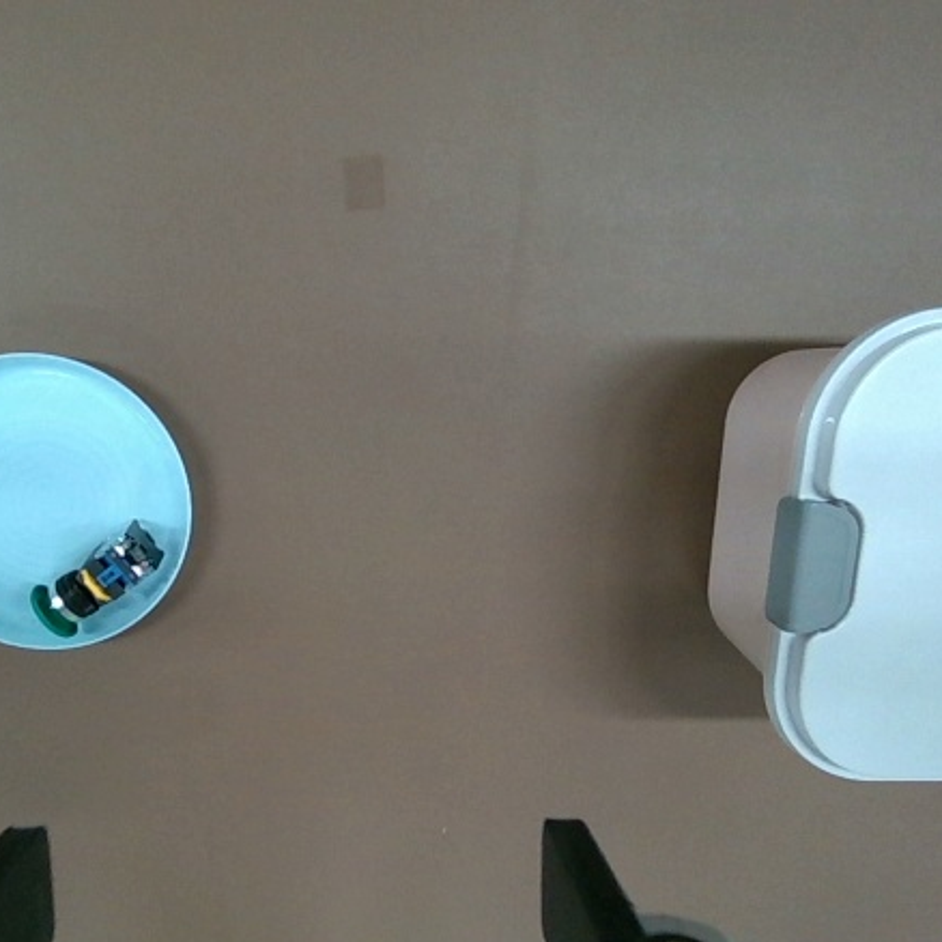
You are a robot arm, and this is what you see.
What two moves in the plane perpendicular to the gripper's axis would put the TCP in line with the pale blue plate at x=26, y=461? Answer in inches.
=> To center the pale blue plate at x=26, y=461 on the tool axis, the gripper moves 7.6in left and 2.8in up.
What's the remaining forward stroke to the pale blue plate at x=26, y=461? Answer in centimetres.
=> Depth-wise, along the approach, the pale blue plate at x=26, y=461 lies in front of the fingers by 35.9cm.
